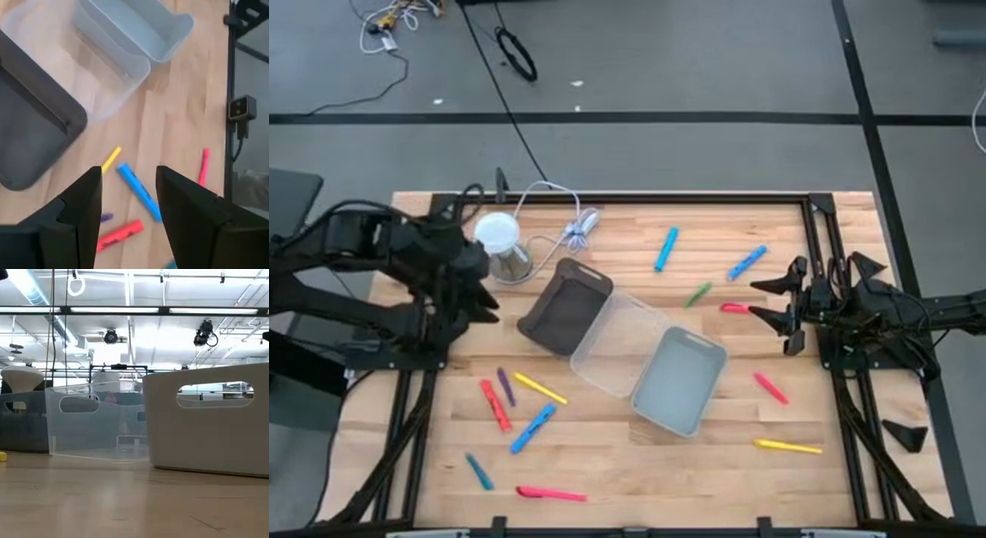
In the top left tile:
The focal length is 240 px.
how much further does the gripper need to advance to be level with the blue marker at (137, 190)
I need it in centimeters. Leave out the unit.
25
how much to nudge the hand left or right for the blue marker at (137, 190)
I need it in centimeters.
4 to the right
